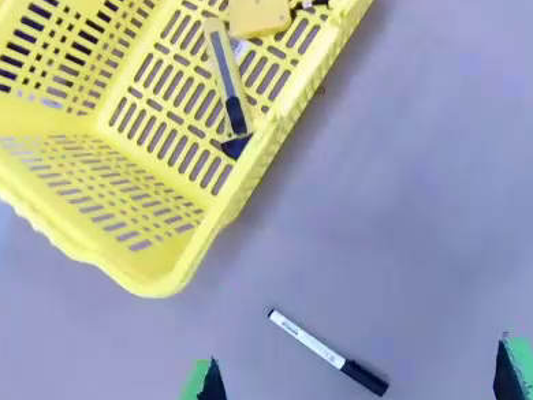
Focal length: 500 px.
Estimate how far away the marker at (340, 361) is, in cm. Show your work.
Physical size ≈ 13.4 cm
Endpoints: (269, 315), (385, 391)
Apparent size = sqrt((385 - 269)^2 + (391 - 315)^2) = 139 px
Depth = focal length * physical size / apparent size = 500 * 13.4 / 139 = 48.2 cm
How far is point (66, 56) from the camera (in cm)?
41.7
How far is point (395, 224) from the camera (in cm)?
46.1
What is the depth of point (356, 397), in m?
0.469
